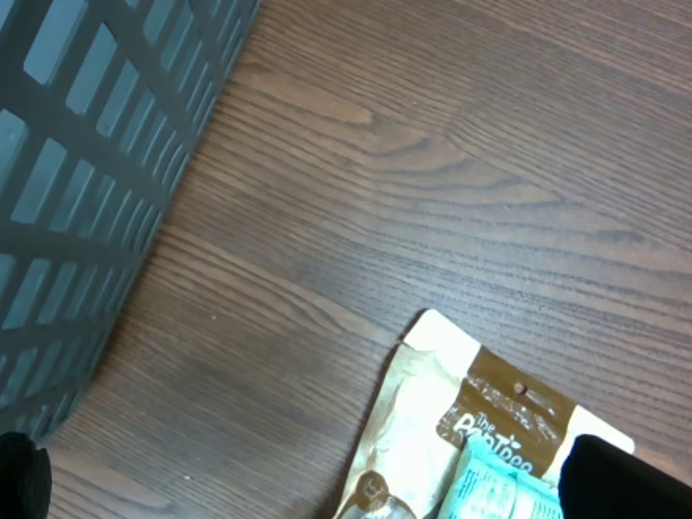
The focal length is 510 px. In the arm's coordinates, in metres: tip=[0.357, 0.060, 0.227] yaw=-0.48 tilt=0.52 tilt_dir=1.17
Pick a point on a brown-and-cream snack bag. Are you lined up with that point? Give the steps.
Brown-and-cream snack bag: pixel (458, 393)
Going straight down, the gripper lands at: (301, 359)
Offset right in the picture ≈ 0.096 m
Offset up in the picture ≈ -0.018 m
Picture right, in the arm's axes = (cos(yaw), sin(yaw)) = (cos(-0.48), sin(-0.48)) = (0.887, -0.462)
Picture up, in the arm's axes = (-sin(yaw), cos(yaw)) = (0.462, 0.887)
Move = offset right * picture right + offset up * picture up = 0.096 * (0.887, -0.462) + (-0.018) * (0.462, 0.887) = (0.077, -0.060) m
Target = tip + move = (0.357, 0.060) + (0.077, -0.060) = (0.434, 0.000) m
Distance to move = sqrt(0.077^2 + (-0.060)^2) = 0.098 m
Lined up (within 0.02 m)? 0.098 >= 0.02, so no
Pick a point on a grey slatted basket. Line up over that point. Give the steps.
Grey slatted basket: pixel (76, 103)
Going straight down, the gripper lands at: (301, 359)
Offset right in the picture ≈ -0.067 m
Offset up in the picture ≈ 0.092 m
Picture right, in the arm's axes = (cos(yaw), sin(yaw)) = (cos(-0.48), sin(-0.48)) = (0.887, -0.462)
Picture up, in the arm's axes = (-sin(yaw), cos(yaw)) = (0.462, 0.887)
Move = offset right * picture right + offset up * picture up = -0.067 * (0.887, -0.462) + 0.092 * (0.462, 0.887) = (-0.017, 0.113) m
Target = tip + move = (0.357, 0.060) + (-0.017, 0.113) = (0.340, 0.173) m
Distance to move = sqrt((-0.017)^2 + 0.113^2) = 0.114 m
Lined up before moving (within 0.02 m)? 0.114 >= 0.02, so no
